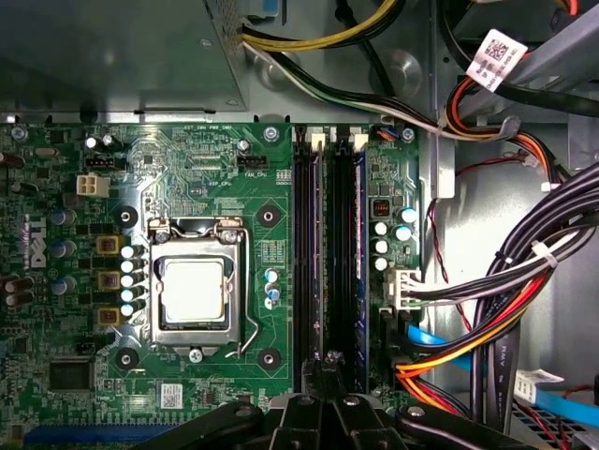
Distance of the point at x=426, y=61 from the lens? Give it in inches. Answer in JSON. Answer: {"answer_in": 8}
how far away is the point at x=93, y=409 from the camera in this shot
Give it in inches. Answer in JSON. Answer: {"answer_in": 8}
Order the point at x=489, y=417 and the point at x=122, y=361 by distance to the camera: which is closest? Answer in JSON. Answer: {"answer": "point at x=489, y=417"}
From the camera, how far is the point at x=453, y=288? Give it in inches. Answer in JSON. Answer: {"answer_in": 6}
Compute the depth of the point at x=487, y=376 in camera coordinates. Give it in inches. Answer in JSON. Answer: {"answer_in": 6}
Distance of the point at x=76, y=342 from the lens? Give it in inches. Answer in JSON. Answer: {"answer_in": 8}
Give the 3D distance separating the point at x=122, y=361 and the point at x=426, y=61. Give it in inches. Answer in JSON. Answer: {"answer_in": 9}
